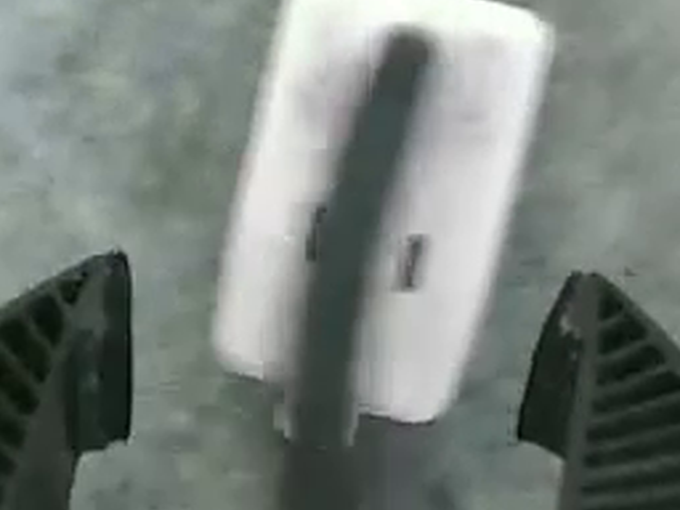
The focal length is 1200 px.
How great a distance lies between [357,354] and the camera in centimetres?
15.2

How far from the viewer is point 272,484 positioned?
17.1 cm

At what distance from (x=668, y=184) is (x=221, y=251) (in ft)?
0.20

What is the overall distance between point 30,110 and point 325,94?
0.148ft

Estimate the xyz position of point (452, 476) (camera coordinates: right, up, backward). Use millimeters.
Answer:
(15, -29, -170)

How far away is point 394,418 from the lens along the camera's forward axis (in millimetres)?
169

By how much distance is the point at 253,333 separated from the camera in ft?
0.51

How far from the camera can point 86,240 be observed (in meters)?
0.17

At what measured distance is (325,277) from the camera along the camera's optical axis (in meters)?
0.15

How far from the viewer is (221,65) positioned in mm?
168

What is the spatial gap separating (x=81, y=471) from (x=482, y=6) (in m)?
0.08

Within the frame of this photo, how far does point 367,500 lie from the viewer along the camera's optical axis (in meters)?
0.17

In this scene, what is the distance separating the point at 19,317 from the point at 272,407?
59 mm

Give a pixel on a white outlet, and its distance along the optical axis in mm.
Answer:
[466, 155], 150 mm

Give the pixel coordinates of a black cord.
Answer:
(336, 346)

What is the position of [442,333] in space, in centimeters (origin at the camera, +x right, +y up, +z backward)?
(1.2, -0.9, -15.3)
